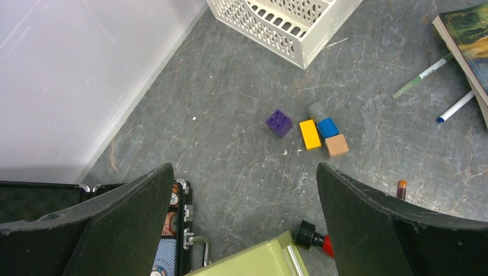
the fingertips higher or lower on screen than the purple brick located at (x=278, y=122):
Lower
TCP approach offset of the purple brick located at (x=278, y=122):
212mm
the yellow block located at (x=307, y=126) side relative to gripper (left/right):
Right
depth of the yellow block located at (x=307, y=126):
437mm
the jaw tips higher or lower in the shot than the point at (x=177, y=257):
Higher
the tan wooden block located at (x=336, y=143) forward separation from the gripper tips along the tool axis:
167mm
